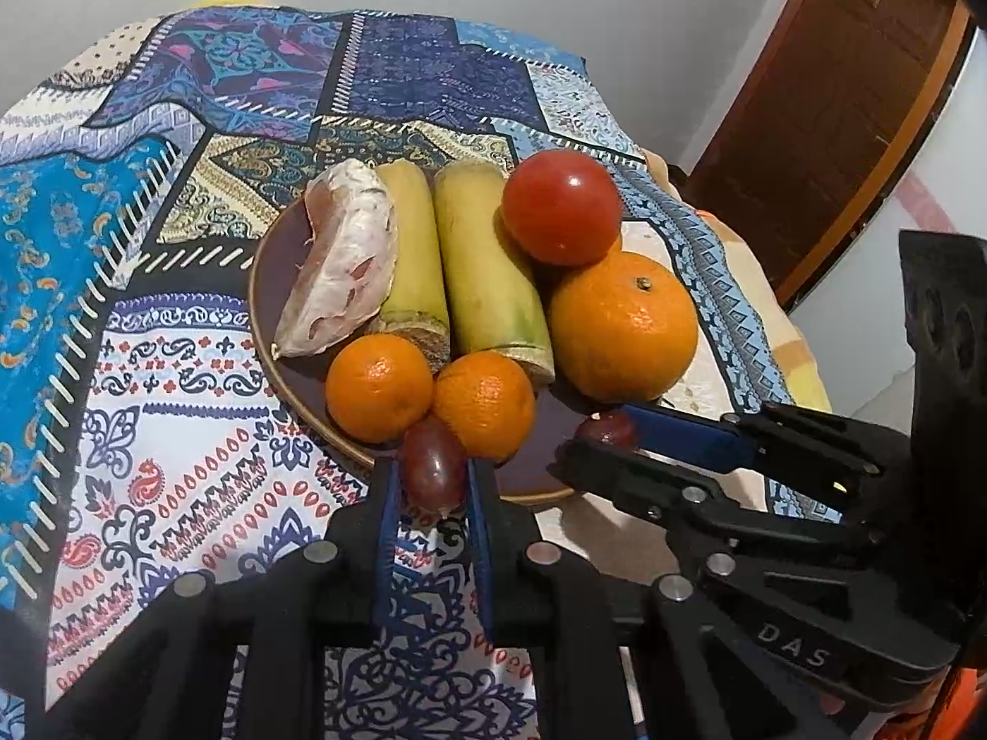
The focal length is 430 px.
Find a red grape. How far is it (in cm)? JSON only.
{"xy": [433, 465], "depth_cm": 11.7}
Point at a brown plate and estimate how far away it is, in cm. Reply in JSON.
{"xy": [295, 371], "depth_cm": 14.5}
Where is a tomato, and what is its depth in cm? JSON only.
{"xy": [559, 208], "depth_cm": 14.6}
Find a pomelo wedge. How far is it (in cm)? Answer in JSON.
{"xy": [342, 258], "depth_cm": 13.0}
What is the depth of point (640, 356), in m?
0.151
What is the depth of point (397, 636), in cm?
11.3
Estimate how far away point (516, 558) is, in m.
0.080
